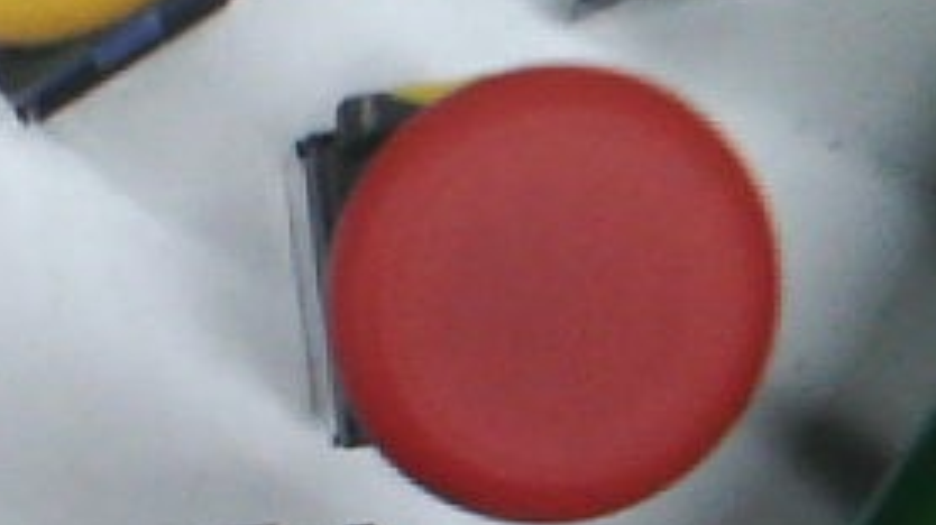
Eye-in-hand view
Does the width of the red button at [553, 281] exceed 68 millimetres? No
What is the distance between the camera and the red button at [553, 281]? 137 millimetres.
